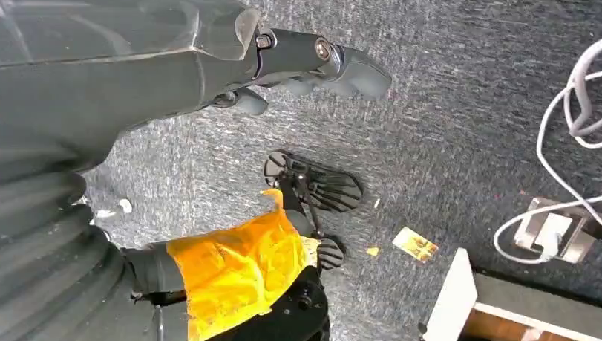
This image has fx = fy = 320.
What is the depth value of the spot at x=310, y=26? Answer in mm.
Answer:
623 millimetres.
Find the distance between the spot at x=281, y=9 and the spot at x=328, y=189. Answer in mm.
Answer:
382 millimetres.
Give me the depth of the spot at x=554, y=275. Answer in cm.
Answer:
60.8 centimetres.
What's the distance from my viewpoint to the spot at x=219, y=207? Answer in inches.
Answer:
34.1 inches.
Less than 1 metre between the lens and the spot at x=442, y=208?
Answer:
Yes.
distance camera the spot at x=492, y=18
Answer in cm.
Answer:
51.4 centimetres.
